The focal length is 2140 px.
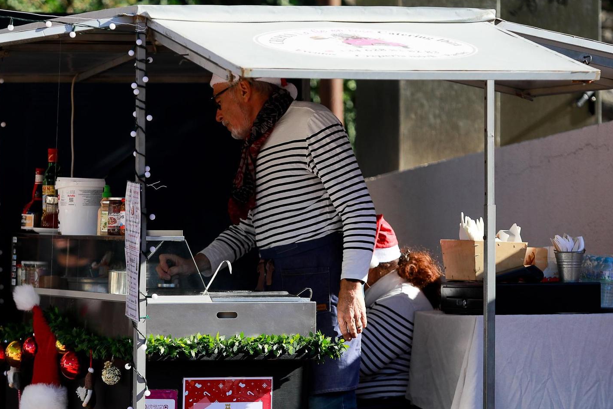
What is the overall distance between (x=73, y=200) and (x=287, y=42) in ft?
4.94

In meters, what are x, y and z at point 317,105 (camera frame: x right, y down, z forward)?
(0.04, -0.37, 8.01)

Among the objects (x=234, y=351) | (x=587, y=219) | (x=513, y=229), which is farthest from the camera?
(x=587, y=219)

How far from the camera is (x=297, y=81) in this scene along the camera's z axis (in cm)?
1154

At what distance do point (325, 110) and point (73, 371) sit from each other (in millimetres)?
1344

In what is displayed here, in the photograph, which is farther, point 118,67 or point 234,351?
point 118,67

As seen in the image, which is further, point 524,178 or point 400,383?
point 524,178

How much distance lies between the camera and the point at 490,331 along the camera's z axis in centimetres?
738

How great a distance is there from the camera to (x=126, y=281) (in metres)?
7.44

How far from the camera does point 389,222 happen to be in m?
14.8

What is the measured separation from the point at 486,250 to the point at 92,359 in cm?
152

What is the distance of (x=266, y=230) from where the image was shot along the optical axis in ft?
26.8

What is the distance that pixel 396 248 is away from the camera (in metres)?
9.13

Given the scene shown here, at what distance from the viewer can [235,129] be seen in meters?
8.47

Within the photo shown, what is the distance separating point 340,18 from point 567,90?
6.13ft

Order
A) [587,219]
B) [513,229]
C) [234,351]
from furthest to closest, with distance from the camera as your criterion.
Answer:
[587,219], [513,229], [234,351]

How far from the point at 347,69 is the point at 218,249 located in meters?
2.77

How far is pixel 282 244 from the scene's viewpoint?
26.4ft

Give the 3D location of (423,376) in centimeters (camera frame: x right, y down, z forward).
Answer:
(47, 69, 855)

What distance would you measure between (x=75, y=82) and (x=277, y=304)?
8.04 feet

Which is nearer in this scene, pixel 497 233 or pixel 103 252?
pixel 103 252

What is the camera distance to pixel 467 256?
850 cm

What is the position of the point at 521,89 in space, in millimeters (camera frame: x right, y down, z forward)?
(994, -533, 9898)
